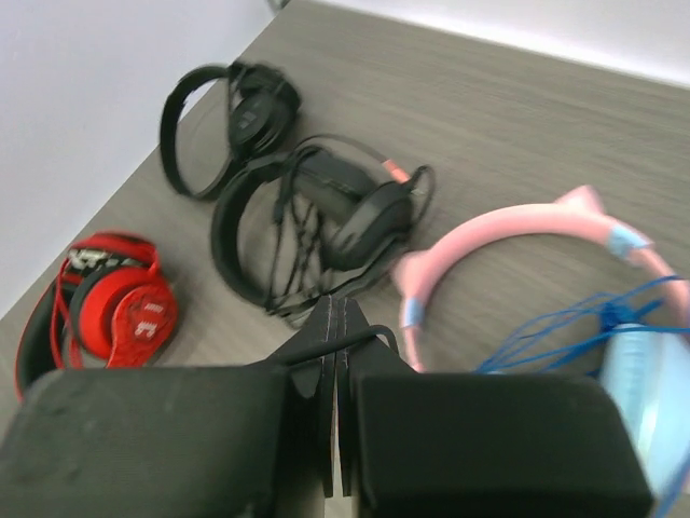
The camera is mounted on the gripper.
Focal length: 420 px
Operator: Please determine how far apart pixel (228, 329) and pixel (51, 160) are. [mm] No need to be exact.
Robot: Approximately 351mm.
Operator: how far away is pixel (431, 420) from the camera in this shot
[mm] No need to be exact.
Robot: Approximately 32mm.
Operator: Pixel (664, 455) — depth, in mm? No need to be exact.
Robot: Approximately 198mm.
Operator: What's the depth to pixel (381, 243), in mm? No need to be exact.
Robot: Approximately 324mm.
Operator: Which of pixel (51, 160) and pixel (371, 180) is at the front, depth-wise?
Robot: Pixel (371, 180).
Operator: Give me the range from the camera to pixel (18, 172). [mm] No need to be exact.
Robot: Approximately 512mm.
